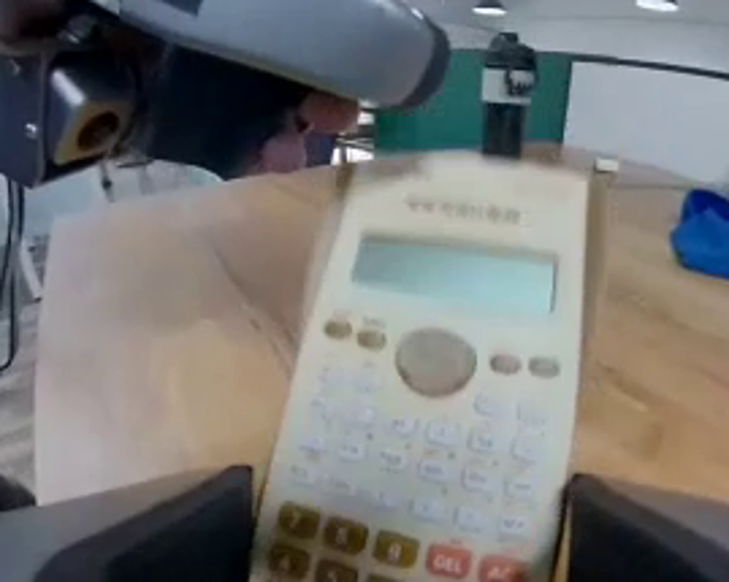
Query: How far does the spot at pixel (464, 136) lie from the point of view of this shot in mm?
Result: 1116 mm
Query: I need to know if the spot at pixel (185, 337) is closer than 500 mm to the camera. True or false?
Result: true
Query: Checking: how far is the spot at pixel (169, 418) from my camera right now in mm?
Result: 179 mm
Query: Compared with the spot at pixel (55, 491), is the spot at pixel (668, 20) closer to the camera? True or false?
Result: false
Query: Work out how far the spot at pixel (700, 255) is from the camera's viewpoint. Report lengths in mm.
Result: 306 mm
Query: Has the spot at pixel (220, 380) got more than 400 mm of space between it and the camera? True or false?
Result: false
